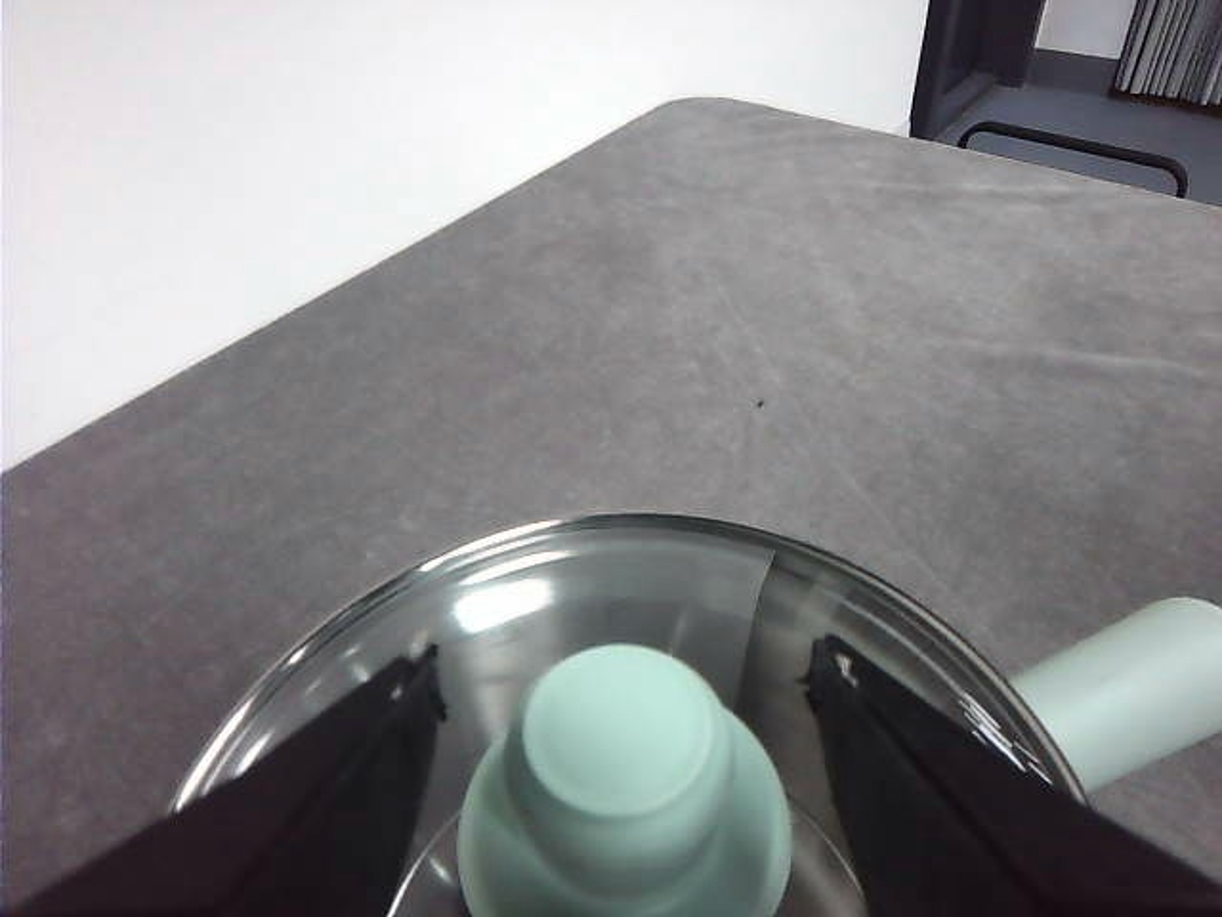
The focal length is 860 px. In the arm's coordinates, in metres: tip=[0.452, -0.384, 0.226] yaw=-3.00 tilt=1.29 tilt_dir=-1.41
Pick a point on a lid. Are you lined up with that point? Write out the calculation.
Lid: pixel (736, 600)
Spot straight below the gripper: (632, 667)
Offset right in the image ≈ 0.019 m
Offset up in the image ≈ 0.058 m
Image right, in the arm's axes = (cos(yaw), sin(yaw)) = (cos(-3.00), sin(-3.00)) = (-0.990, -0.141)
Image up, in the arm's axes = (-sin(yaw), cos(yaw)) = (0.141, -0.990)
Move = offset right × image right + offset up × image up = 0.019 × (-0.990, -0.141) + 0.058 × (0.141, -0.990) = (-0.011, -0.060) m
New position = tip + move = (0.452, -0.384) + (-0.011, -0.060) = (0.441, -0.444) m
Length of the move = √((-0.011)² + (-0.060)²) = 0.061 m
Lined up (within 0.02 m)? 0.061 ≥ 0.02, so no
